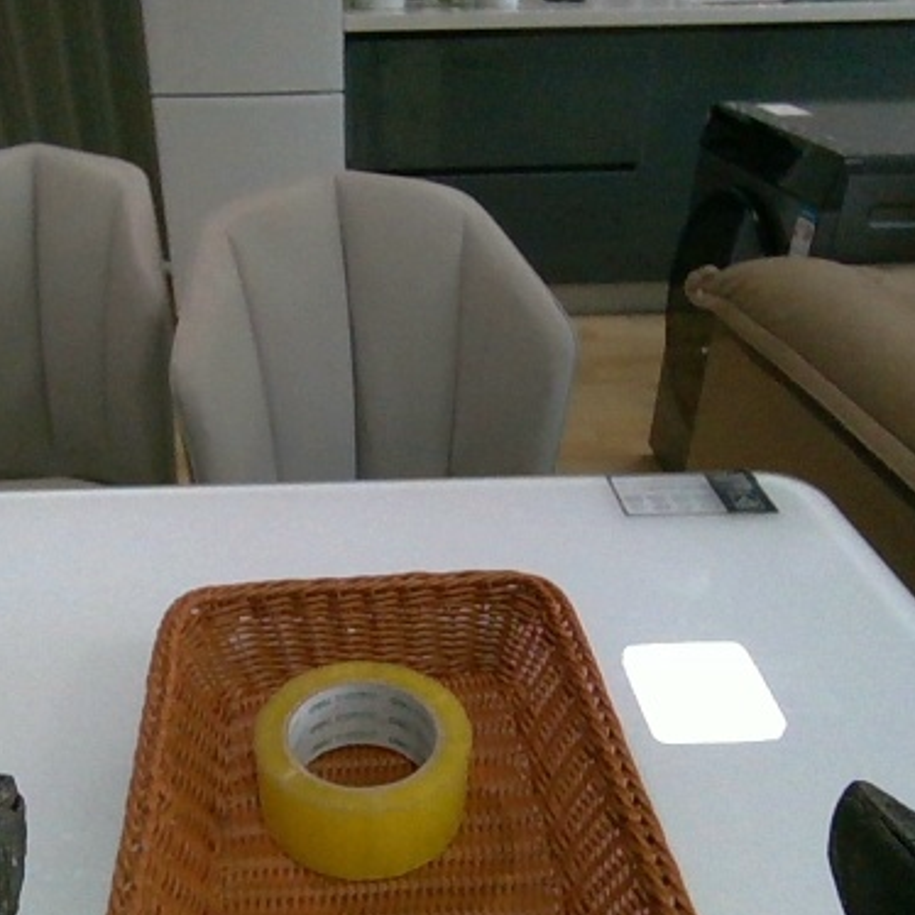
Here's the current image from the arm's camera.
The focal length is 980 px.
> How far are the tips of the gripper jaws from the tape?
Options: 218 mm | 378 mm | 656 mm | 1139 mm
378 mm
